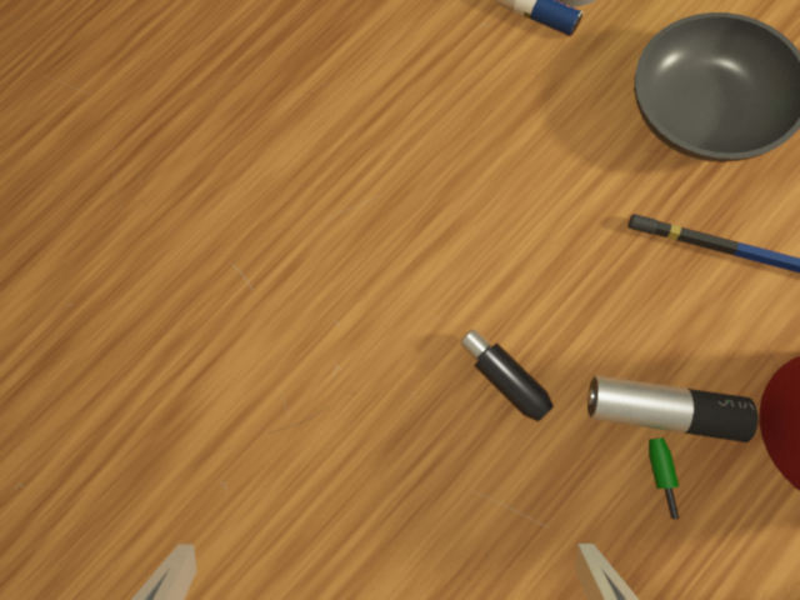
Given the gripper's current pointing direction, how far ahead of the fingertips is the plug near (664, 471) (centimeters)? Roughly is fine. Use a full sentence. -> Ignoring sideways offset, the plug near (664, 471) is ahead of the fingertips along the tool axis by 10 centimeters.
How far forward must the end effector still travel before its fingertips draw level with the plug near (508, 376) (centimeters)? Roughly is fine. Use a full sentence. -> The approach-axis offset between the TCP and the plug near (508, 376) is 12 centimeters.
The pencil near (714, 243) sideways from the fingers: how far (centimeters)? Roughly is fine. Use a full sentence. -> Centering the tool tip on the pencil near (714, 243) calls for a sideways translation of 17 centimeters to the right.
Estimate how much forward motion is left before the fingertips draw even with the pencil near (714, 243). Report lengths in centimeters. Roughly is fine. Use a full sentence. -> Measured along the approach axis, the fingertips are short of the pencil near (714, 243) by 15 centimeters.
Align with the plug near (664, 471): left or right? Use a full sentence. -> Relative to the gripper, the plug near (664, 471) is on the right.
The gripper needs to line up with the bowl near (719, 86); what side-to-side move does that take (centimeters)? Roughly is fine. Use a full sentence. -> Seen from the wrist camera, the bowl near (719, 86) is offset from the fingertips by 18 centimeters to the right.
